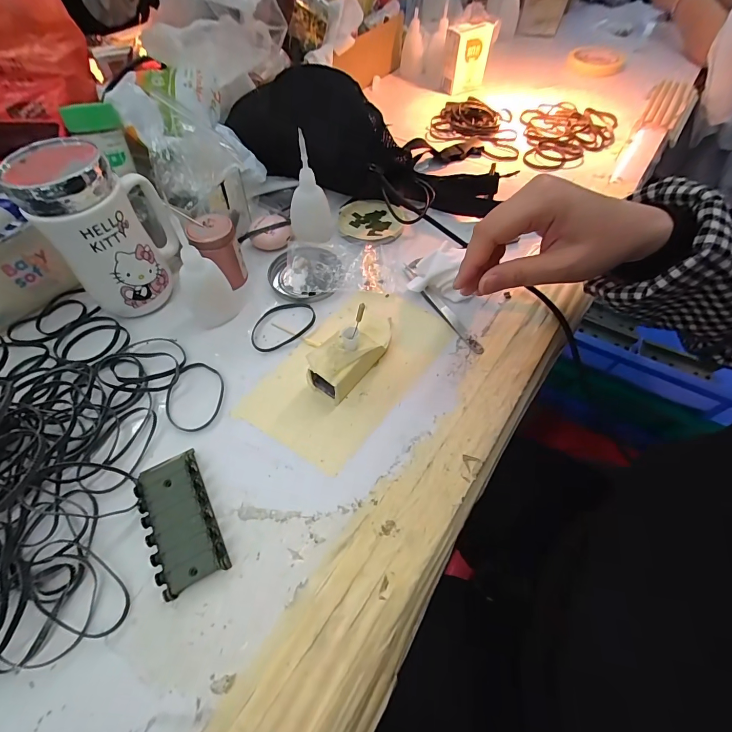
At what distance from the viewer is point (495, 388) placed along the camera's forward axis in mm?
329

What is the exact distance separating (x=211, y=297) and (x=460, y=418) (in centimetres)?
24.9

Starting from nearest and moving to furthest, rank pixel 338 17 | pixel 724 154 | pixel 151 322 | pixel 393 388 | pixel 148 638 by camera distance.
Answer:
pixel 148 638
pixel 393 388
pixel 151 322
pixel 338 17
pixel 724 154

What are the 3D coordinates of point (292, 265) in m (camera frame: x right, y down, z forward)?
(-0.085, -0.113, 0.416)

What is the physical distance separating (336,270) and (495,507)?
0.328 m

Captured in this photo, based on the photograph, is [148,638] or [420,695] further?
[420,695]

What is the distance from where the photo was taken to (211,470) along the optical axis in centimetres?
28.0

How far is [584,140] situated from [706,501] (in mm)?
514

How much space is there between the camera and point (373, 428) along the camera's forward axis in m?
0.302

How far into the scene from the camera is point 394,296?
38.8cm

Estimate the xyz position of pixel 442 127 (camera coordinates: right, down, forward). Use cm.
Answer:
(11.7, -37.2, 59.6)

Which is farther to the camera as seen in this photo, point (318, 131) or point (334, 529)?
point (318, 131)

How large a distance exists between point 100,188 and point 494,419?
1.237 ft

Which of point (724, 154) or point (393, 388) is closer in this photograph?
point (393, 388)

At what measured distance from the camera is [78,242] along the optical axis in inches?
11.39

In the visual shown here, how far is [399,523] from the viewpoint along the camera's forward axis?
262mm

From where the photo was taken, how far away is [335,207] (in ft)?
1.649

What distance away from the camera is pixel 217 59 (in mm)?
420

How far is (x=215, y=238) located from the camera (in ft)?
1.128

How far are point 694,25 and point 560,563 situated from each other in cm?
109.3

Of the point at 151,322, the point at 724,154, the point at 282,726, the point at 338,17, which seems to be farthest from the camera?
the point at 724,154

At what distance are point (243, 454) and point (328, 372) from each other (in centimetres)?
9.5

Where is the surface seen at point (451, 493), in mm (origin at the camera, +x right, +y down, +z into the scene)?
(63, 97, 275)
